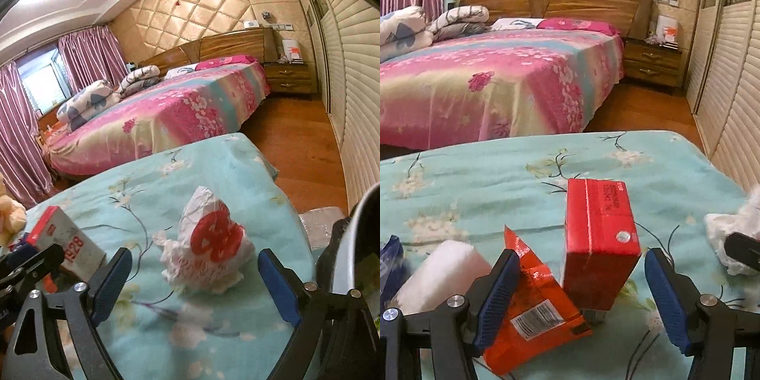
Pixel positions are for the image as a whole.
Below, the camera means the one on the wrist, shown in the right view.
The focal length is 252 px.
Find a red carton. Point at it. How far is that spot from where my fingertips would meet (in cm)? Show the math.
Where the fingertips would meet: at (583, 256), depth ≈ 13.1 cm
Red carton: at (599, 248), depth ≈ 9.9 cm
Ahead = object depth - fingertip depth = 9.9 - 13.1 = -3.2 cm
Right of the fingertips ≈ 0.7 cm
Down from the fingertips ≈ -1.2 cm
Distance = √(ahead² + right² + down²) = √((-3.2)² + 0.7² + (-1.2)²) = 3.5 cm
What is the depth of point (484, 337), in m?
0.065
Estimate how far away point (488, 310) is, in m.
0.074
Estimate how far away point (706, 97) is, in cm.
137.7
